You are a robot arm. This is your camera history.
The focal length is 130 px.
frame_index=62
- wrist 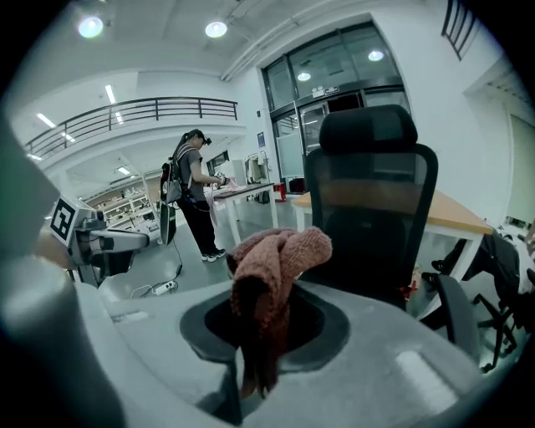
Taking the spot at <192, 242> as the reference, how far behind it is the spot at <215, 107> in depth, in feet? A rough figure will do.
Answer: 3 feet
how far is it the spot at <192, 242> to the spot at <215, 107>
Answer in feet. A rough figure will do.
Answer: 13 feet
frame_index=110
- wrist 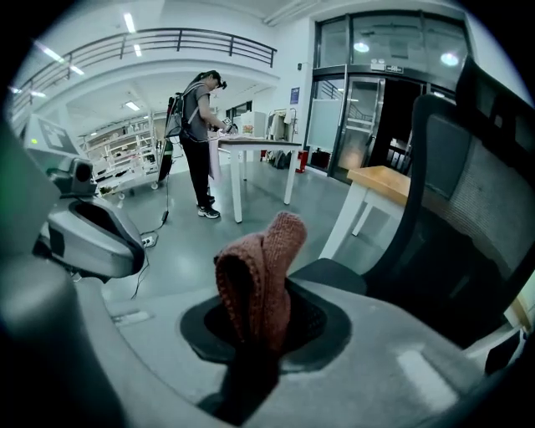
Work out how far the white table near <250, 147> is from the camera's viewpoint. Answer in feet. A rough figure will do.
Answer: 3 feet
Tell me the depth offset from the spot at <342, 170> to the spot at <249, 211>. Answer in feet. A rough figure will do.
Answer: -4 feet
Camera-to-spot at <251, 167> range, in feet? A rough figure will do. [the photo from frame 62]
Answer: 11 feet
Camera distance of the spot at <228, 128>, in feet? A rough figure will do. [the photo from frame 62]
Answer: 10 feet
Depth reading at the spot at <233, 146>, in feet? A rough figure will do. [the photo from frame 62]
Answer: 14 feet
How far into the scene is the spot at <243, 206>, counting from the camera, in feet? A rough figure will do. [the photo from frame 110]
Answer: 5 feet
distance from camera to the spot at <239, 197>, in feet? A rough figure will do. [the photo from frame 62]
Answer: 4 feet
